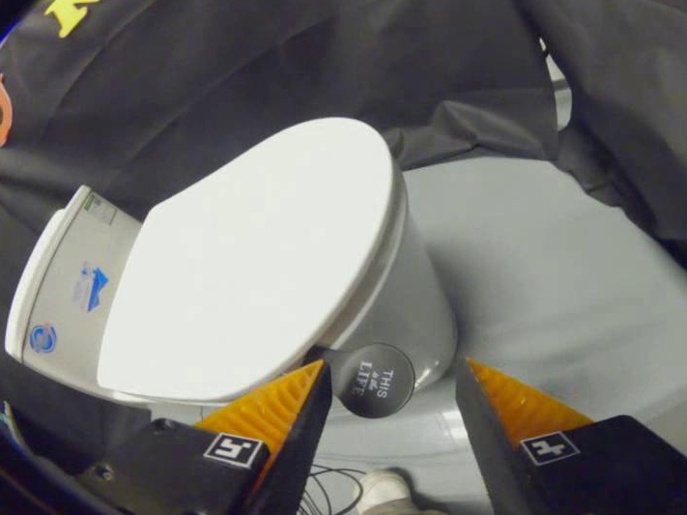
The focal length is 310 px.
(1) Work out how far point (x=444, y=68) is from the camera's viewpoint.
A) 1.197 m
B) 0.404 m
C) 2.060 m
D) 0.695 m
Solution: D) 0.695 m
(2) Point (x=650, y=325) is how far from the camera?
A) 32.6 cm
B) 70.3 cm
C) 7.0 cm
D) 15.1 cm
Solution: A) 32.6 cm
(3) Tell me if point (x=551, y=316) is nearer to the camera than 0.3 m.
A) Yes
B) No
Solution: B) No
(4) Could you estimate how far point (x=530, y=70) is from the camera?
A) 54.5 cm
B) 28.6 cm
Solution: A) 54.5 cm
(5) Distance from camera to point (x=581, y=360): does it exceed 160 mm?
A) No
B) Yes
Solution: B) Yes
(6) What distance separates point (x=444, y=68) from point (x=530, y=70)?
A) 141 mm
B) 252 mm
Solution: B) 252 mm
